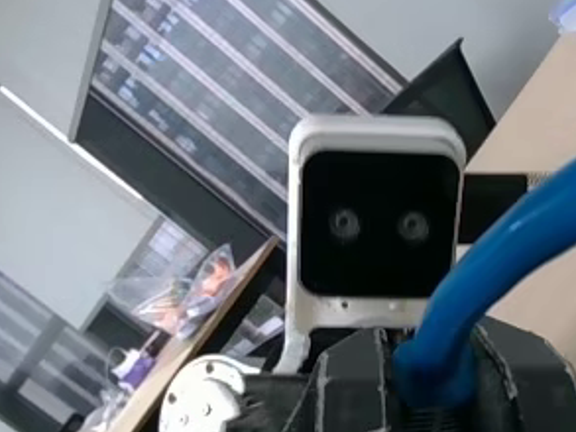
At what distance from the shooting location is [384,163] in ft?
0.662

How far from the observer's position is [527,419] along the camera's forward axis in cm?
6.8

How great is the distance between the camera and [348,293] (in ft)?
0.689

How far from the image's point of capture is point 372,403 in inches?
2.89

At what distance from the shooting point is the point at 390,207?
20.4 centimetres

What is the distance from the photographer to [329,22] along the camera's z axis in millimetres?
1422

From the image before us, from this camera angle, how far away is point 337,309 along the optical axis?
0.695 ft

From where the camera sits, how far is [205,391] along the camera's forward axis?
28.9 cm

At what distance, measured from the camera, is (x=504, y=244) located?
0.216 ft
